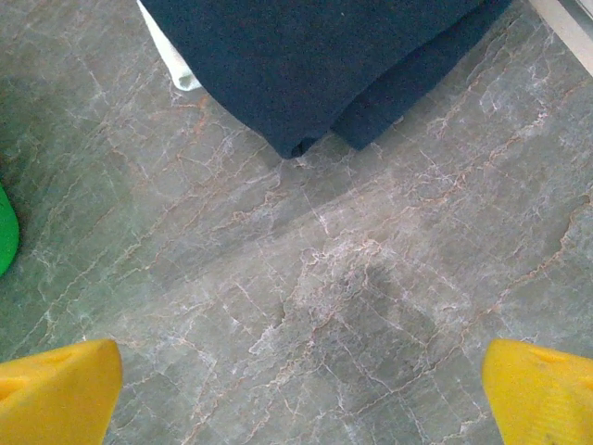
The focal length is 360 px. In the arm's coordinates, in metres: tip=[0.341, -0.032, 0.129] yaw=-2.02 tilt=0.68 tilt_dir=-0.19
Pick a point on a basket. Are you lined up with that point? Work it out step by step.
Basket: pixel (5, 232)
Going straight down, the gripper lands at: (342, 322)
Error right in the picture ≈ -0.218 m
Error up in the picture ≈ 0.054 m
Picture right, in the arm's axes = (cos(yaw), sin(yaw)) = (cos(-2.02), sin(-2.02)) = (-0.434, -0.901)
Picture up, in the arm's axes = (-sin(yaw), cos(yaw)) = (0.901, -0.434)
Move = error right × picture right + error up × picture up = -0.218 × (-0.434, -0.901) + 0.054 × (0.901, -0.434) = (0.143, 0.173) m
New position = tip + move = (0.341, -0.032) + (0.143, 0.173) = (0.484, 0.141) m
Length of the move = √(0.143² + 0.173²) = 0.224 m
Lined up (within 0.02 m)? 0.224 ≥ 0.02, so no
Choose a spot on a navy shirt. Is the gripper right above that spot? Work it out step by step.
Navy shirt: pixel (315, 65)
Going straight down, the gripper lands at: (342, 322)
Error right in the picture ≈ -0.002 m
Error up in the picture ≈ 0.111 m
Picture right, in the arm's axes = (cos(yaw), sin(yaw)) = (cos(-2.02), sin(-2.02)) = (-0.434, -0.901)
Picture up, in the arm's axes = (-sin(yaw), cos(yaw)) = (0.901, -0.434)
Move = error right × picture right + error up × picture up = -0.002 × (-0.434, -0.901) + 0.111 × (0.901, -0.434) = (0.101, -0.046) m
New position = tip + move = (0.341, -0.032) + (0.101, -0.046) = (0.442, -0.078) m
Length of the move = √(0.101² + (-0.046)²) = 0.111 m
Lined up (within 0.02 m)? 0.111 ≥ 0.02, so no
